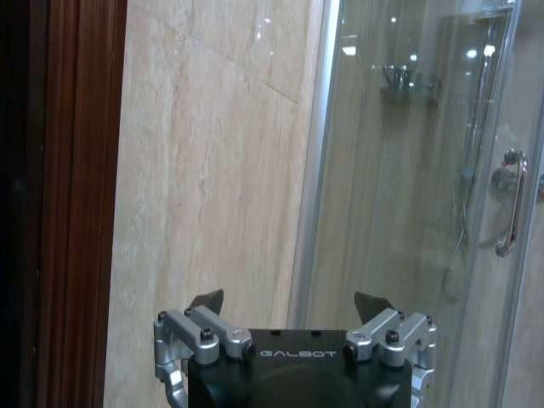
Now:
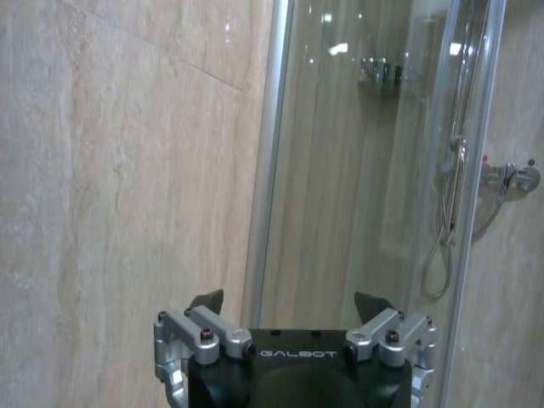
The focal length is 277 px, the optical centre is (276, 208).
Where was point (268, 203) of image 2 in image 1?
[316, 212]
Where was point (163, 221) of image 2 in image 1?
[234, 234]
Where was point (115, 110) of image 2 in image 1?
[202, 128]
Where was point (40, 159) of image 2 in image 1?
[145, 179]
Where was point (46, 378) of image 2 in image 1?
[141, 391]
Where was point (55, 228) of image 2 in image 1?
[154, 245]
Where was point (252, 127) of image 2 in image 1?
[303, 138]
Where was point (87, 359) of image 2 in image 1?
hidden
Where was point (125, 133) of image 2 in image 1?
[209, 150]
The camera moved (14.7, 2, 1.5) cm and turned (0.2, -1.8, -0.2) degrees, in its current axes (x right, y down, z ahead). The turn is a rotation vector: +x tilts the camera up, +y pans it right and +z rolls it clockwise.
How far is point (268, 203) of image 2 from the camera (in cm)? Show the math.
In image 1: (316, 212)
Lens distortion: small
Corrected for the turn = (316, 212) rotated by (-0.2, 1.8, 0.2) degrees = (325, 213)
Parallax in x = 325 − 268 = 57 px
Pixels from centre = 325 − 276 = 49 px
Depth = (focal length × move right − pixels from centre × move ahead) / parallax = (277 × 14.7 − 49 × 1.5) / 57 = (4071.9 − 73.5) / 57 = 3998.4 / 57 = 70.1 cm
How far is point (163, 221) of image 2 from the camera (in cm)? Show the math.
In image 1: (234, 234)
Lens distortion: small, but non-square pixels can throw off triangulation
Depth by eye ≈ 51.2 cm
